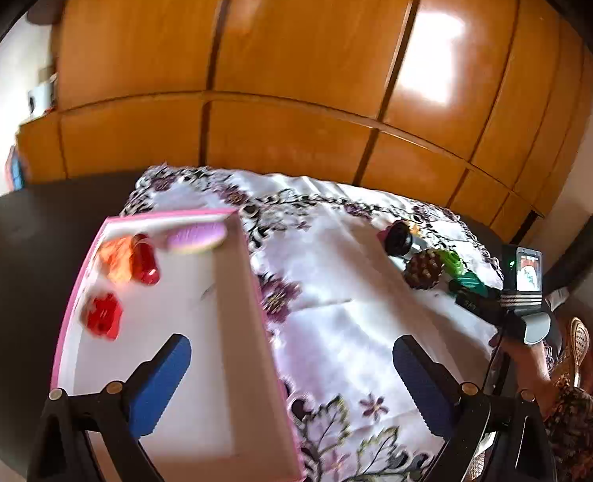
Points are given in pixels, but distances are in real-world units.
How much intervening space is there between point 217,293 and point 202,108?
39.0cm

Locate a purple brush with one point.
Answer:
(196,237)

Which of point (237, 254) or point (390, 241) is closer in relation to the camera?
point (237, 254)

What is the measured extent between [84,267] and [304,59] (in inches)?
19.88

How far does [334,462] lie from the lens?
12.8 centimetres

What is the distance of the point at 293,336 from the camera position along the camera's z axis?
22.0cm

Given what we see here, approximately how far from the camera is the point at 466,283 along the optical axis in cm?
31.9

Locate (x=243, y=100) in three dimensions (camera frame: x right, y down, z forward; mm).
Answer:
(-105, -288, 428)

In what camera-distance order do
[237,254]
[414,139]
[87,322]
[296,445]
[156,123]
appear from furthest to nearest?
1. [414,139]
2. [156,123]
3. [237,254]
4. [87,322]
5. [296,445]

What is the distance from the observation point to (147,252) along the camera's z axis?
22.8 centimetres

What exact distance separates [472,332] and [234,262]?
356 mm

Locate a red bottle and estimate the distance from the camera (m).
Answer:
(144, 258), 0.221 m

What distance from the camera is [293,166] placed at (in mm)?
552

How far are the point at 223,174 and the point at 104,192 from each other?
0.24m

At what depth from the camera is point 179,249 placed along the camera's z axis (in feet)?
0.81

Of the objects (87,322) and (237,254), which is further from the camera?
(237,254)

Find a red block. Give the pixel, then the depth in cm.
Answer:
(102, 315), 16.3 cm

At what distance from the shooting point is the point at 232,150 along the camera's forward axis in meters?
0.49

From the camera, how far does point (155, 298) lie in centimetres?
21.0

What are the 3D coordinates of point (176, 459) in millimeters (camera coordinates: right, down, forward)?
(-87, 155, 104)
